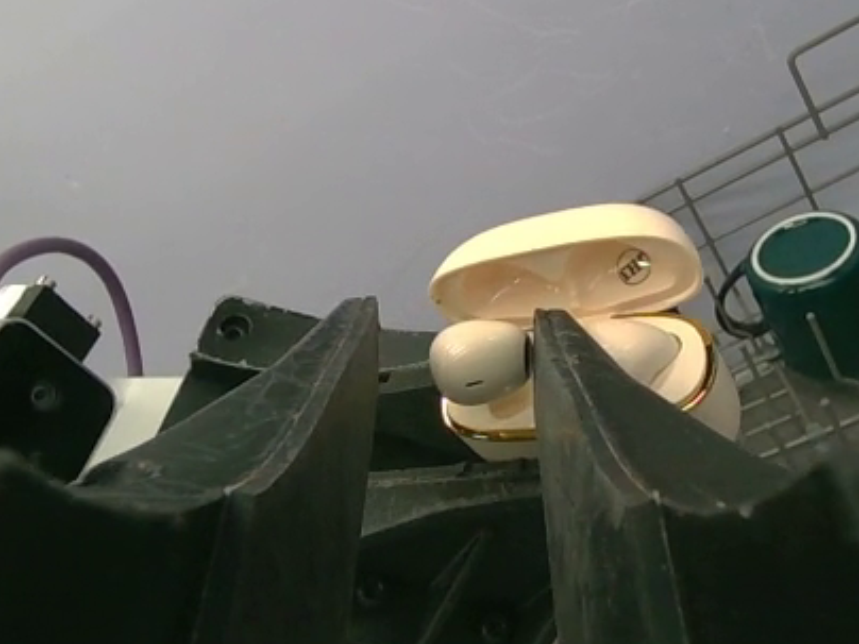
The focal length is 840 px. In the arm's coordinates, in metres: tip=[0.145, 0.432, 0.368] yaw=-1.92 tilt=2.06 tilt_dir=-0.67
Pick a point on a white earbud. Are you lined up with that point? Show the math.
White earbud: at (479, 356)
Spot straight below the gripper: (467, 358)
Offset right in the picture: about 0.003 m
Offset up in the picture: about -0.003 m
Picture right, in the arm's axes = (cos(yaw), sin(yaw)) = (cos(-1.92), sin(-1.92)) = (-0.342, -0.940)
Picture up, in the arm's axes = (-sin(yaw), cos(yaw)) = (0.940, -0.342)
Move = offset right * picture right + offset up * picture up = 0.003 * (-0.342, -0.940) + (-0.003) * (0.940, -0.342) = (-0.004, -0.002) m
Target = tip + move = (0.145, 0.432) + (-0.004, -0.002) = (0.141, 0.430) m
Length of the move = sqrt((-0.004)^2 + (-0.002)^2) = 0.004 m
Lined up (within 0.02 m)? 0.004 < 0.02, so yes
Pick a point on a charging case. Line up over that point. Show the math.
Charging case: at (594, 260)
Spot straight below the gripper: (467, 358)
Offset right in the picture: about 0.029 m
Offset up in the picture: about 0.000 m
Picture right, in the arm's axes = (cos(yaw), sin(yaw)) = (cos(-1.92), sin(-1.92)) = (-0.342, -0.940)
Picture up, in the arm's axes = (-sin(yaw), cos(yaw)) = (0.940, -0.342)
Move = offset right * picture right + offset up * picture up = 0.029 * (-0.342, -0.940) + 0.000 * (0.940, -0.342) = (-0.010, -0.027) m
Target = tip + move = (0.145, 0.432) + (-0.010, -0.027) = (0.135, 0.405) m
Length of the move = sqrt((-0.010)^2 + (-0.027)^2) = 0.029 m
Lined up to begin with (within 0.02 m)? 0.029 >= 0.02, so no
